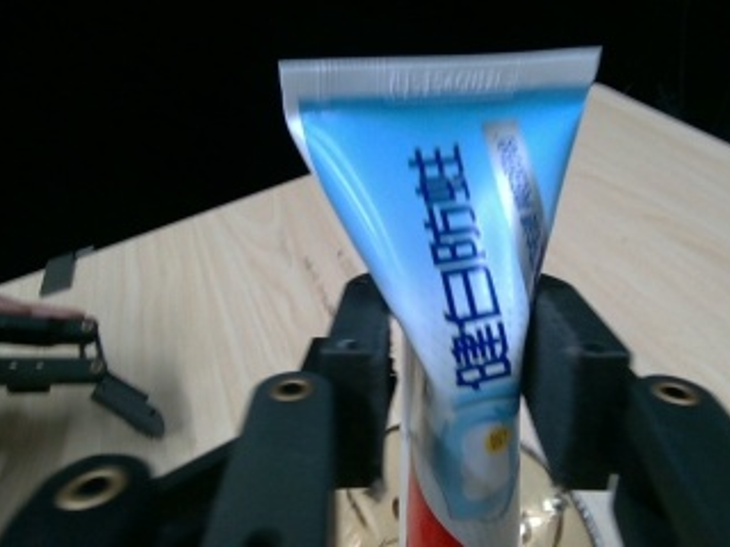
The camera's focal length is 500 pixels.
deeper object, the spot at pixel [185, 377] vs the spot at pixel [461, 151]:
the spot at pixel [185, 377]
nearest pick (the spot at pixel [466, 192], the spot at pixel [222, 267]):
the spot at pixel [466, 192]
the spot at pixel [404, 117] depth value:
85 mm
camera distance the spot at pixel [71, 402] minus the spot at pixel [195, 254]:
-86 mm
